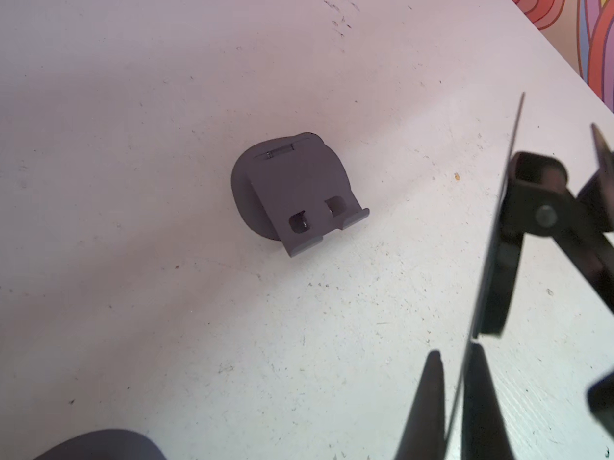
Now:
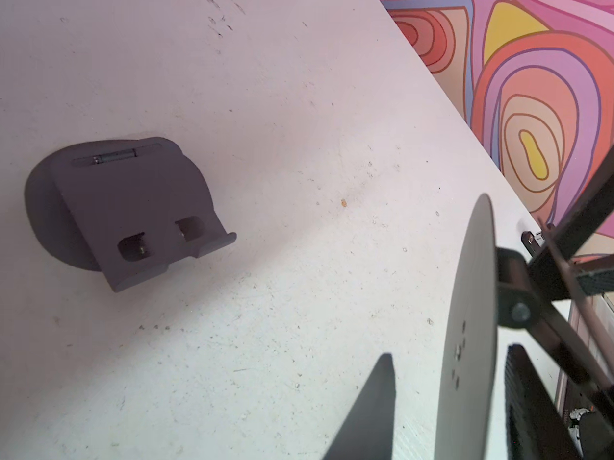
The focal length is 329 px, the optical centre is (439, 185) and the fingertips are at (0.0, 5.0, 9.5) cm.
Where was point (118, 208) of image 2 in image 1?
[286, 192]
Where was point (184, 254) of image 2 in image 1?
[333, 227]
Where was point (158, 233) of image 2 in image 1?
[314, 210]
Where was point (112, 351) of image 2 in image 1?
[293, 301]
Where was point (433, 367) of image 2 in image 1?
[554, 337]
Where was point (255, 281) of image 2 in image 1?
[387, 249]
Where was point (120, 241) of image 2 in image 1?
[290, 218]
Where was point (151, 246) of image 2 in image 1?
[310, 221]
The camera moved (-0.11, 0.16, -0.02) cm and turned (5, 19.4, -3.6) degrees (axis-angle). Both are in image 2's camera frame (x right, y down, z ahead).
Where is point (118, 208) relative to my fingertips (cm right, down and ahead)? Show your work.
Same point in image 1: (286, 192)
Lens distortion: small
With the camera's turn undone = (286, 192) rotated by (-5, -19.4, 3.6) degrees = (115, 210)
Parallax in x = 115 - 118 = -3 px, too small to triangulate
Depth ≈ 18.8 cm
Right of the camera = (x - centre x) * depth / focal length = (118 - 439) * 18.8 / 329 = -18.3 cm
Down from the camera = (y - centre y) * depth / focal length = (208 - 185) * 18.8 / 329 = 1.3 cm
Offset = (right, down, depth) - fingertips = (-18.3, 1.3, 18.8) - (0.0, 5.0, 9.5) = (-18.3, -3.7, 9.3) cm
Would the fingertips close on that exact spot? no
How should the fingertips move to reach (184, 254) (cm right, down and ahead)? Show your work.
Same point in image 1: (333, 227)
Lens distortion: small
With the camera's turn undone = (333, 227) rotated by (-5, -19.4, 3.6) degrees = (181, 256)
Parallax in x = 181 - 184 = -3 px, too small to triangulate
Depth ≈ 19.8 cm
Right of the camera ≈ -15.4 cm
Down from the camera ≈ 3.9 cm
Offset = (right, down, depth) - fingertips = (-15.4, 3.9, 19.8) - (0.0, 5.0, 9.5) = (-15.4, -1.1, 10.3) cm
Would the fingertips close on that exact spot? no
